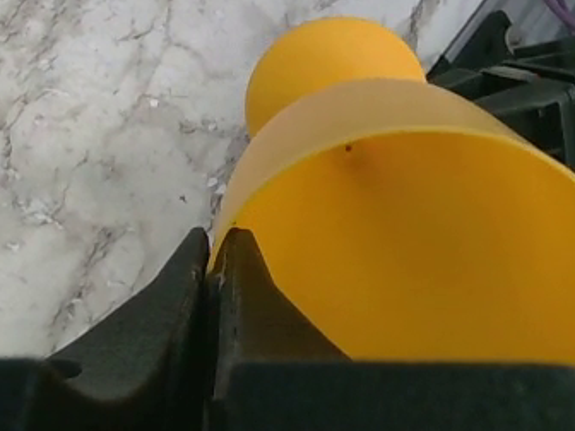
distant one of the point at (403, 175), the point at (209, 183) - the point at (209, 183)
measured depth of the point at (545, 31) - 0.687m
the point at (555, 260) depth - 0.155m
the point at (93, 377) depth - 0.070m
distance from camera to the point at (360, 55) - 0.258m
